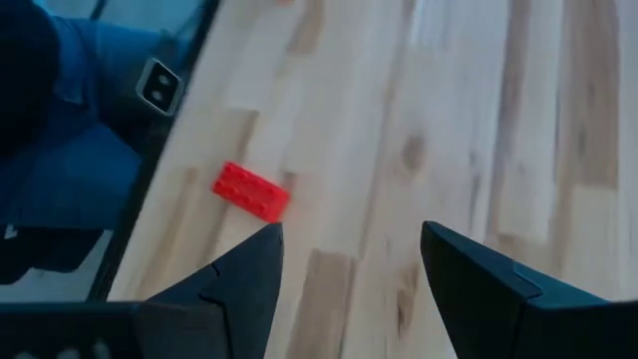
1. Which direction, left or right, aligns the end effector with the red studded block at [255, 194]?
left
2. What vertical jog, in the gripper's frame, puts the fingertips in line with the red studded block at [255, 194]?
Down by 0.054 m.
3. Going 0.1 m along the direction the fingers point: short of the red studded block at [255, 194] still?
Yes.
